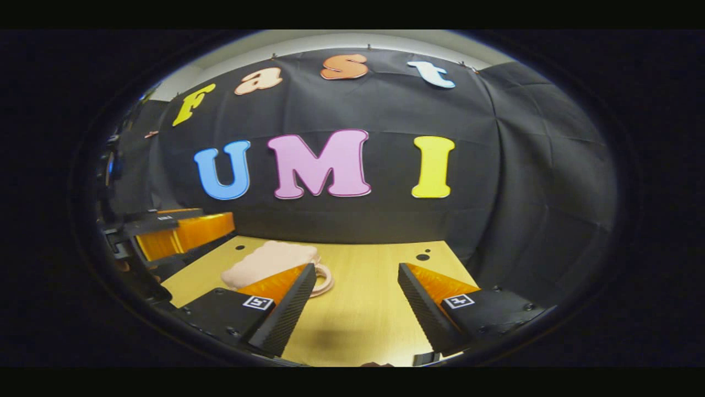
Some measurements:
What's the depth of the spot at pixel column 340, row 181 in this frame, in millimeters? 600 millimeters
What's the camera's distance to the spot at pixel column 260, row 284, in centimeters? 9.6 centimeters
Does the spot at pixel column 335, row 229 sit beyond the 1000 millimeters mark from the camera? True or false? false
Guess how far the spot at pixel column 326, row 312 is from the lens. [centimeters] 38.2 centimeters
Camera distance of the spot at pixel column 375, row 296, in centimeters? 44.8 centimeters
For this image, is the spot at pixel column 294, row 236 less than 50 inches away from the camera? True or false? true
